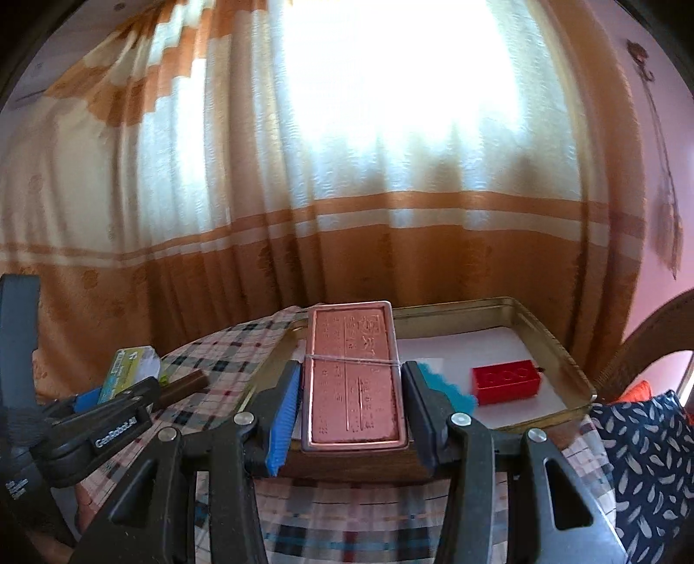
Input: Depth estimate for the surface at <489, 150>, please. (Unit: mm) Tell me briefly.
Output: 350 mm, roughly.
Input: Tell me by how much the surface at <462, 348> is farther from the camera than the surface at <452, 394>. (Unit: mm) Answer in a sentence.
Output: The gap is 118 mm.
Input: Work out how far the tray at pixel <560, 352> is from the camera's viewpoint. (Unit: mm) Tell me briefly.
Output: Around 184 mm.
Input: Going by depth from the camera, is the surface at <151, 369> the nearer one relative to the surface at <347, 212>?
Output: yep
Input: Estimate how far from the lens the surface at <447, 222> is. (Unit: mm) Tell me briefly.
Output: Somewhere near 469 mm.
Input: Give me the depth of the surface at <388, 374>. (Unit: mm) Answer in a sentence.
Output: I'd estimate 109 mm.
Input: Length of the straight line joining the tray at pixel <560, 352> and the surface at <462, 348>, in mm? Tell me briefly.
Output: Around 124 mm, point to point.
